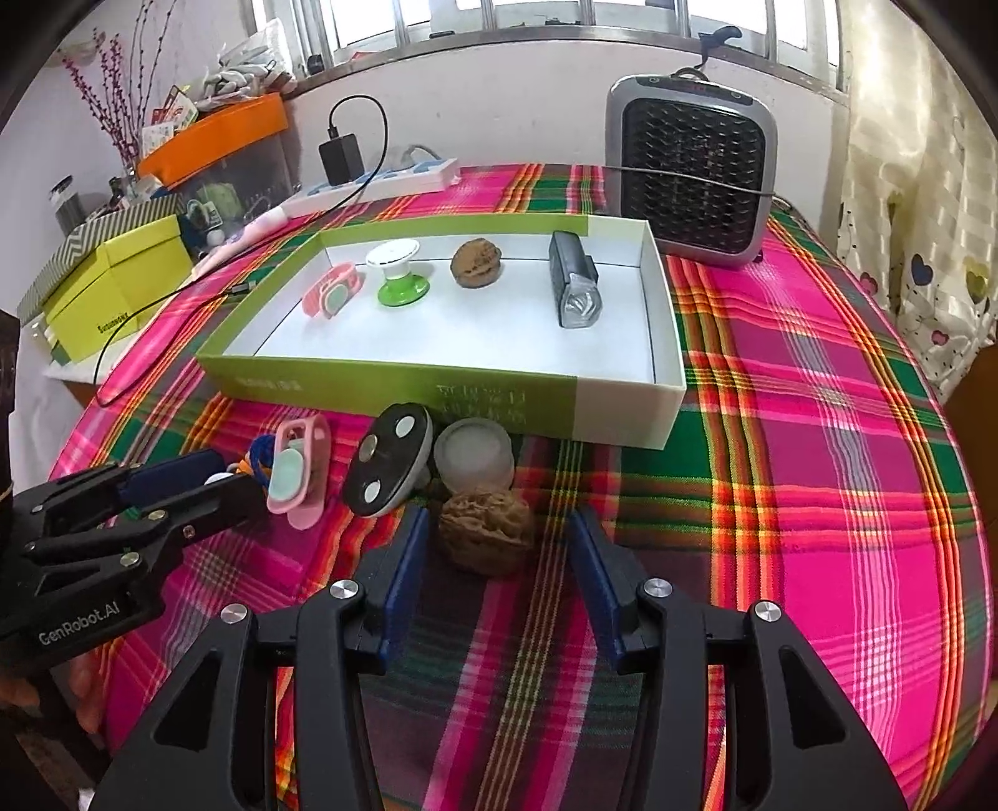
Would the grey heater be cut away before the middle if you cropped the photo bit by bit from its right side? yes
After rotating the image 180 degrees, would the walnut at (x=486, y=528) be shown lower than the grey heater? no
With the photo rotated by two full turns, is the grey heater to the left or right of the walnut? right
Printing this photo line by line beginning at the top, would the grey heater start printing later than the walnut? no
A list sorted from nearest to farthest from the camera puts the walnut before the grey heater. Is that order correct or wrong? correct
